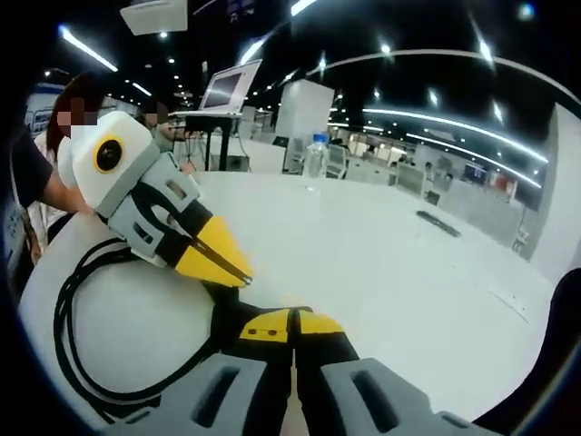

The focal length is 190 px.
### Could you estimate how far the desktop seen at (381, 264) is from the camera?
21.5 cm.

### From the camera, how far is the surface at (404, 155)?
474.9 cm.

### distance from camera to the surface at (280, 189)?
43.6 cm.

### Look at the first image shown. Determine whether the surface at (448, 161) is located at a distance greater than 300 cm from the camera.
Yep.

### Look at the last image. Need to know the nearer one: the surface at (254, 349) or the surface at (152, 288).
The surface at (254, 349).

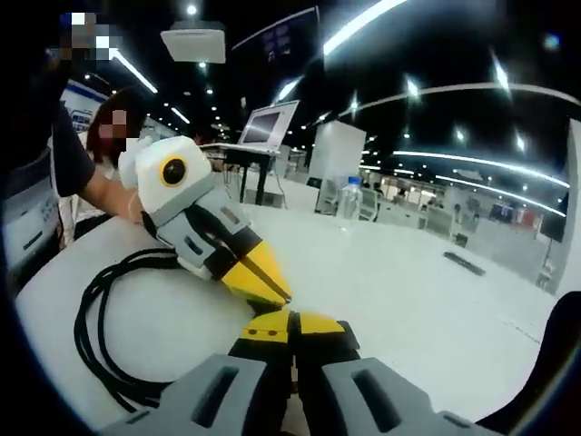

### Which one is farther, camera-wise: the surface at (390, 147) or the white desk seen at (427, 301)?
The surface at (390, 147).

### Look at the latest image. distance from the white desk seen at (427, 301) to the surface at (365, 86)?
382.8 cm.

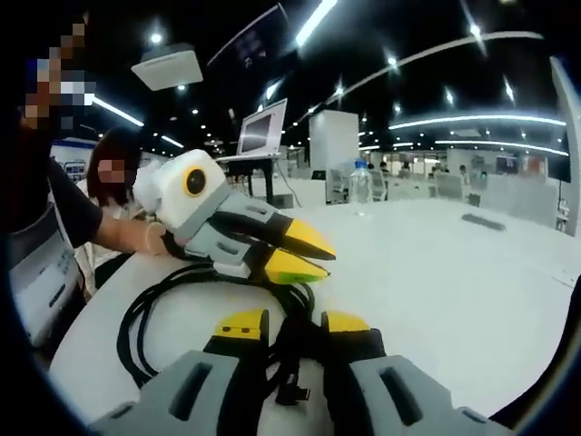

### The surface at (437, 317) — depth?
11.6 cm.

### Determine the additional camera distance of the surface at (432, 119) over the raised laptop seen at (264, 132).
283.1 cm.

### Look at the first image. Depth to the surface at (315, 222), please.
29.5 cm.

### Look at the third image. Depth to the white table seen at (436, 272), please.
18.4 cm.

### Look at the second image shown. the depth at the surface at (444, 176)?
432.3 cm.

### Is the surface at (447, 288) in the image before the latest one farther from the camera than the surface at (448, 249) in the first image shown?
Nope.

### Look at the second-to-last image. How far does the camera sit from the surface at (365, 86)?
283.3 cm.

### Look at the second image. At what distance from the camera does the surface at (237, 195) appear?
165.2 cm.

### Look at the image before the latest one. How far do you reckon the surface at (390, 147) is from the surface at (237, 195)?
477.0 cm.

